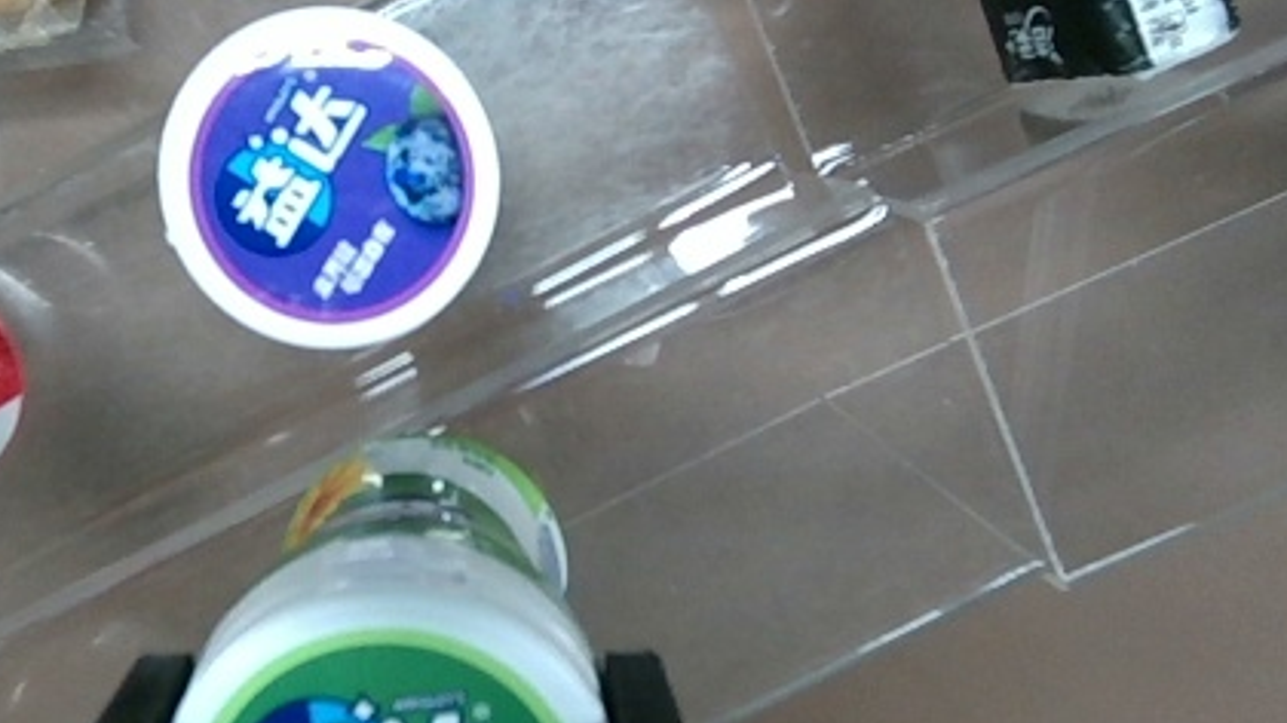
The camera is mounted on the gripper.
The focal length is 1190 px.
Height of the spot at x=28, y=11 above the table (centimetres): 5.2
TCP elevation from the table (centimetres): 21.1
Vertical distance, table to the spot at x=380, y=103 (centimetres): 16.8
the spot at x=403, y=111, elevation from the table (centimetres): 16.8
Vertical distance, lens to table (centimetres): 35.9
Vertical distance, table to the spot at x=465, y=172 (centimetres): 16.8
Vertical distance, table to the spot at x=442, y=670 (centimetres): 23.7
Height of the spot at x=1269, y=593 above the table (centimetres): 0.0
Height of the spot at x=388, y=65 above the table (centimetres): 16.7
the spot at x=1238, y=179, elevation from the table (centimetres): 0.0
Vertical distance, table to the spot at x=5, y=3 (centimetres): 5.5
